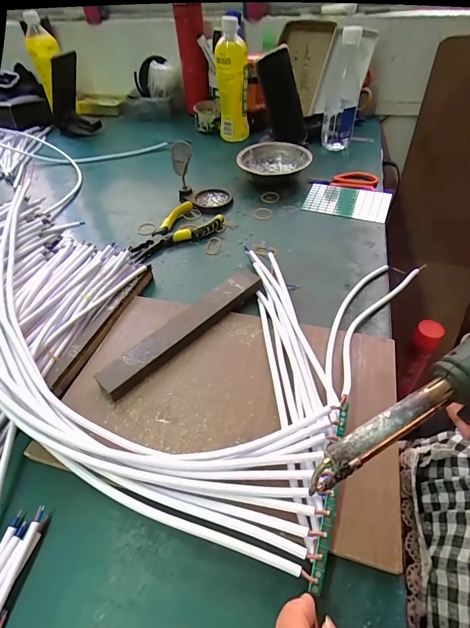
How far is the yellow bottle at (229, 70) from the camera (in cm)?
66.3
